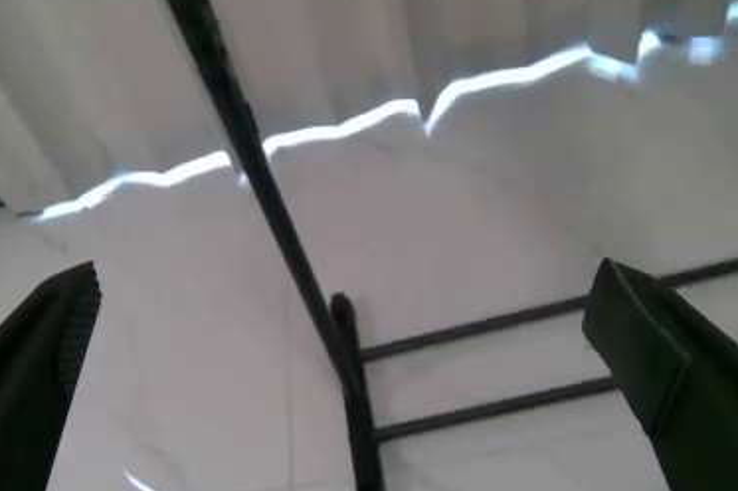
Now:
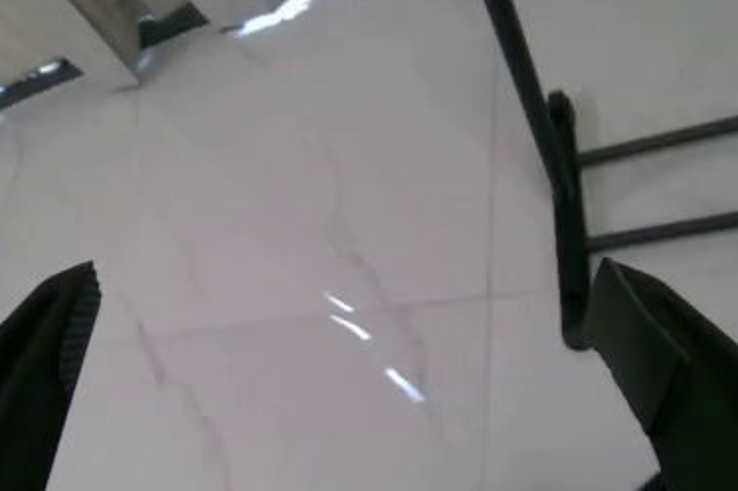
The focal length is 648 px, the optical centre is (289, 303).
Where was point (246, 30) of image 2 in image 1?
[45, 216]
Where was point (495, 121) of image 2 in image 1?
[287, 317]
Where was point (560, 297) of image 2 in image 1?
[356, 488]
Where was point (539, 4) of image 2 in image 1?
[318, 215]
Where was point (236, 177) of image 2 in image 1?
hidden
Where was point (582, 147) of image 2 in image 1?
[363, 344]
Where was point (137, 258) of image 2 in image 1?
out of view
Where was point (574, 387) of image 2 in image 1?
out of view
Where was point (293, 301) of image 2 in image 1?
out of view
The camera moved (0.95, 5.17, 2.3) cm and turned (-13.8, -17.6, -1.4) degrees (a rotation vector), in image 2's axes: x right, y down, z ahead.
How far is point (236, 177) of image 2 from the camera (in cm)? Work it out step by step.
Same point in image 1: hidden, so can't triangulate
Estimated depth ≈ 123.4 cm
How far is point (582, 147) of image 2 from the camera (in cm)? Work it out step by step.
Same point in image 1: (363, 344)
Lens distortion: small
With the camera's turn undone = (363, 344) rotated by (13.8, 17.6, 1.4) degrees = (584, 187)
Shift in y = 187 - 147 = 40 px
Pixels from centre = 187 - 303 = -116 px
Depth = (focal length × move down - pixels from centre × move ahead) / shift = (648 × 5.17 - (-116) × 2.3) / 40 = (3350.16 - (-266.8)) / 40 = 3616.96 / 40 = 90.4 cm
